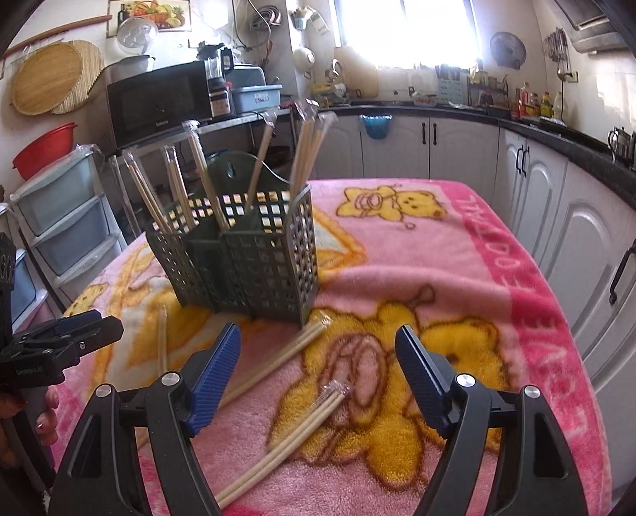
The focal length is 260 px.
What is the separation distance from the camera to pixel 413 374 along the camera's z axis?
89mm

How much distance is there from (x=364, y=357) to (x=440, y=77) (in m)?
1.99

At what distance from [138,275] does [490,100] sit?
2.01m

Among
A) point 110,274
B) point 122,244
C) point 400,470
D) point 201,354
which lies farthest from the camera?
point 122,244

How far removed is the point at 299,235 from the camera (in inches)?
8.62

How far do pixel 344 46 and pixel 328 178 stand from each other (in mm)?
1152

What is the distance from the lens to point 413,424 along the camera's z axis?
0.491 feet

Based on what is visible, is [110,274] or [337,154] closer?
[110,274]

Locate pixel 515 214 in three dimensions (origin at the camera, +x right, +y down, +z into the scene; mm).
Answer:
(847, -191, 835)

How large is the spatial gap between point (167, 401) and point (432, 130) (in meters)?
1.50

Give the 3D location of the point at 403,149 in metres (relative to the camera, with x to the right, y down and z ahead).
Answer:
(0.488, -0.626, 1.310)

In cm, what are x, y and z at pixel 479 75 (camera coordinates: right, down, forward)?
(109.8, -126.0, 112.3)

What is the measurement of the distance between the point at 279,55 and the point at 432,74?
3.714ft

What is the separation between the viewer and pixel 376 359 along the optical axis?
0.675 feet

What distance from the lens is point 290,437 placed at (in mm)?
151

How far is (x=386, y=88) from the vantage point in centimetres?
158.4

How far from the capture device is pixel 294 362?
0.21 metres

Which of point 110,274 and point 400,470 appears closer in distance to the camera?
point 400,470

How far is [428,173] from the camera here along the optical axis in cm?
132.4

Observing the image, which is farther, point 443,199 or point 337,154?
point 337,154

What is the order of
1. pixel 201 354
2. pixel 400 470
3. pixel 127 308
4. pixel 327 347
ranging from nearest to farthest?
pixel 201 354, pixel 400 470, pixel 327 347, pixel 127 308

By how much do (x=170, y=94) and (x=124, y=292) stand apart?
75.4 centimetres

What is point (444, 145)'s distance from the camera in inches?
46.67
